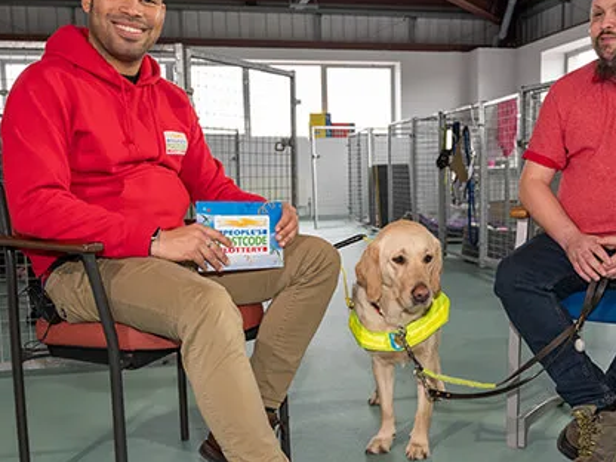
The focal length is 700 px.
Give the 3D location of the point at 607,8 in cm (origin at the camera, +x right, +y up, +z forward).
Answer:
(95, 71, 215)

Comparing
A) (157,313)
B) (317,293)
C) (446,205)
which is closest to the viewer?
(157,313)

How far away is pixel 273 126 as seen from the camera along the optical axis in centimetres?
1437

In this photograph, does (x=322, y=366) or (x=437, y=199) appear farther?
(x=437, y=199)

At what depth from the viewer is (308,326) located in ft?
7.03

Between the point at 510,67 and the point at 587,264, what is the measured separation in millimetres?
12412

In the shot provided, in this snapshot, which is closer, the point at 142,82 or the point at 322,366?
the point at 142,82

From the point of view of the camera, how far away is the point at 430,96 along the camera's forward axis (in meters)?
14.1

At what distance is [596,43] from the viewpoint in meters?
2.20

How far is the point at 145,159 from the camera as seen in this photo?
2.18m

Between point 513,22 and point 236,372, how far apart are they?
1322 cm

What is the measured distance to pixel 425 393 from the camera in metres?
2.36

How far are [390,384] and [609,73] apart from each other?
1.29 meters

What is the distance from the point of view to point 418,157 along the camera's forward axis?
8.83 metres

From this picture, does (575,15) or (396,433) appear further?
(575,15)

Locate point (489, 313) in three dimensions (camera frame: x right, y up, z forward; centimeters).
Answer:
(127, -57, 474)

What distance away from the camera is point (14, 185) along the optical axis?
1.90 m

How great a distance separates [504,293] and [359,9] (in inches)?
480

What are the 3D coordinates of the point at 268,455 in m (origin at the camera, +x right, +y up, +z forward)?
(-0.09, -0.53, 1.66)

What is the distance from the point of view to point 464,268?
22.5ft

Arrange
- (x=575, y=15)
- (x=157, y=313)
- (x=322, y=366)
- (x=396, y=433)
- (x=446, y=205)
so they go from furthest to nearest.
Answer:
(x=575, y=15), (x=446, y=205), (x=322, y=366), (x=396, y=433), (x=157, y=313)

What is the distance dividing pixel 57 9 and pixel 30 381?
11.4m

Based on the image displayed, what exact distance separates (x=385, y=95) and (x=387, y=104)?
0.18 meters
